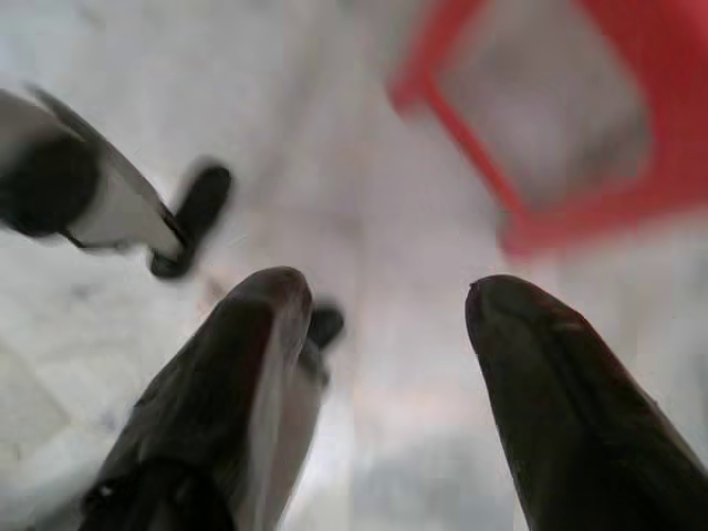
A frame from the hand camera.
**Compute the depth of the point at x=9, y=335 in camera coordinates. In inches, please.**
The point at x=9, y=335 sits about 28.0 in away.

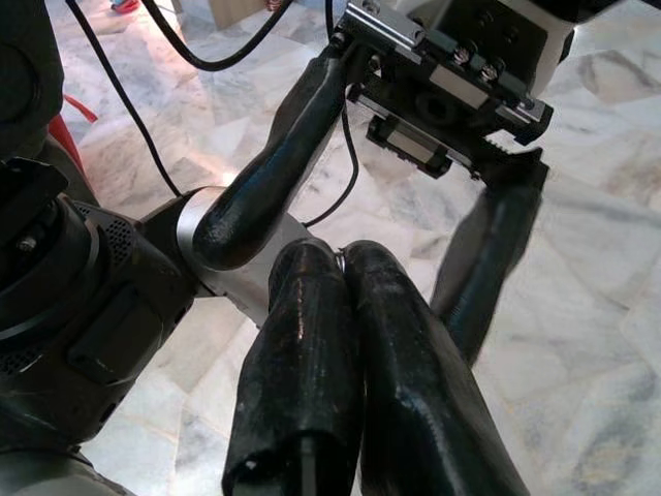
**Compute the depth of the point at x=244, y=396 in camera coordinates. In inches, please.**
The point at x=244, y=396 sits about 2.4 in away.

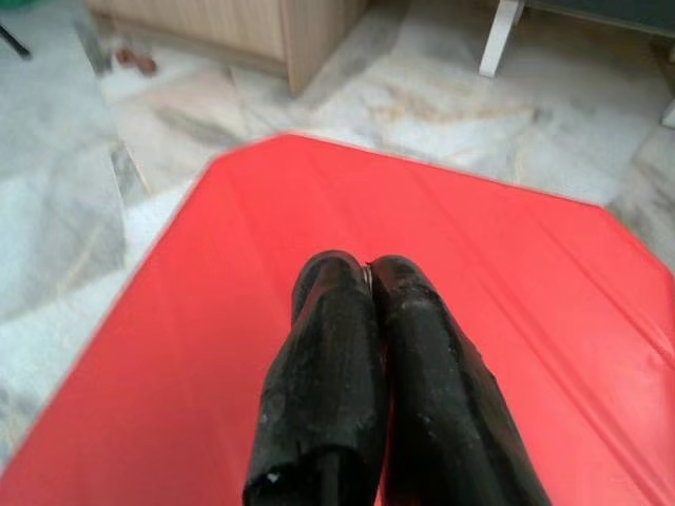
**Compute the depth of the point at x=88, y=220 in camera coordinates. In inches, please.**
The point at x=88, y=220 sits about 29.9 in away.

